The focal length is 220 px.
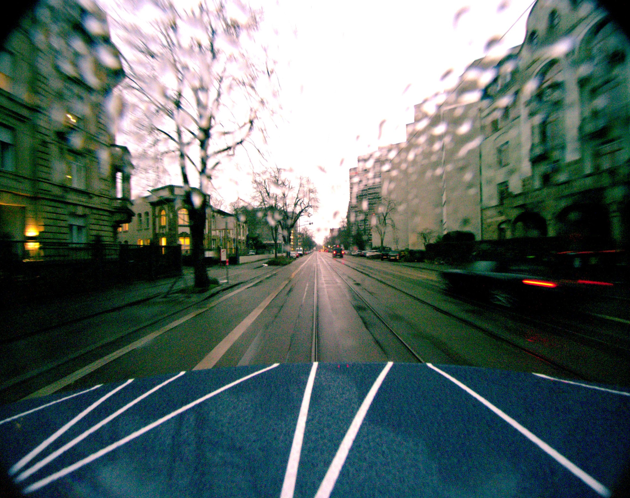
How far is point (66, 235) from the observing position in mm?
13087

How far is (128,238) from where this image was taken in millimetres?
31534

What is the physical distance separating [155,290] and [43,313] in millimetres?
3567

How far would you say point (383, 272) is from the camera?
14.7 m

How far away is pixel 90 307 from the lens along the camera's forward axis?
23.1ft

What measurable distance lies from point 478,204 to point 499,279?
27.4 m

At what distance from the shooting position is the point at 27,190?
37.7 ft

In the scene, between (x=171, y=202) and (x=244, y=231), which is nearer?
(x=171, y=202)

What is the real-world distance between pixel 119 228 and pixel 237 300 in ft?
53.9

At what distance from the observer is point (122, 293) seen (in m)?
9.13

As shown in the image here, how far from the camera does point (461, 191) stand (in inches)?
1117

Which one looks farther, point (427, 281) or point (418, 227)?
point (418, 227)

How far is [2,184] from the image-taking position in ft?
34.7

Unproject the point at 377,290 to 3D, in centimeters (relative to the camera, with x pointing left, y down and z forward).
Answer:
(-241, 154, 874)

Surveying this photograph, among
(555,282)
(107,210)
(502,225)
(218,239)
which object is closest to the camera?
(555,282)

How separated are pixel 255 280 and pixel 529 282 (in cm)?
1183

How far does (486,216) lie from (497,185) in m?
3.06

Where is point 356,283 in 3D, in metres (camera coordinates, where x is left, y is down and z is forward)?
(-1.99, 1.55, 10.85)

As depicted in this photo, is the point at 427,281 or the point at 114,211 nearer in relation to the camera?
the point at 427,281

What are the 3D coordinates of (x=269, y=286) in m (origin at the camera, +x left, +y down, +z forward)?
(2.30, 1.74, 10.90)

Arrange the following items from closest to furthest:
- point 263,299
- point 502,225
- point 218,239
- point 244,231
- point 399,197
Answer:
point 263,299 → point 502,225 → point 218,239 → point 244,231 → point 399,197

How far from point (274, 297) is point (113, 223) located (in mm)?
15915

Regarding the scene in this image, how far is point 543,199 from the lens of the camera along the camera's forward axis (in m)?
14.6
